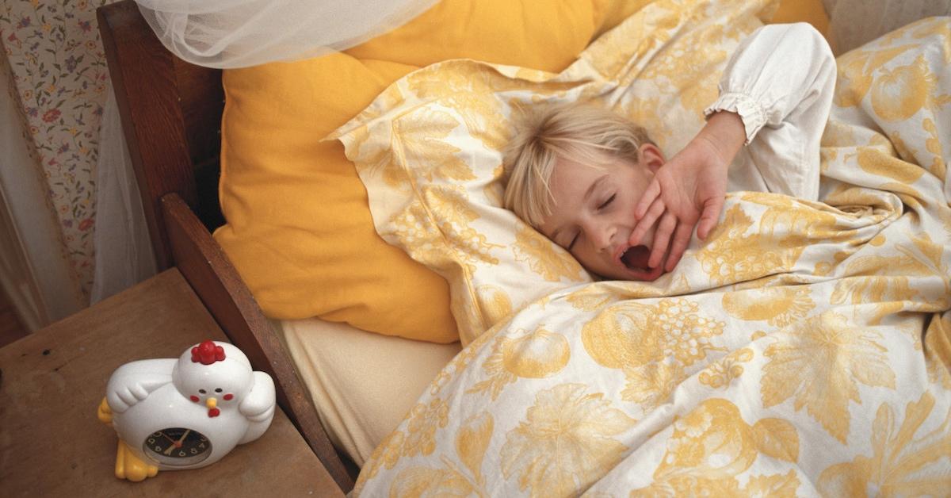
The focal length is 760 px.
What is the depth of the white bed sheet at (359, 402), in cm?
103.9
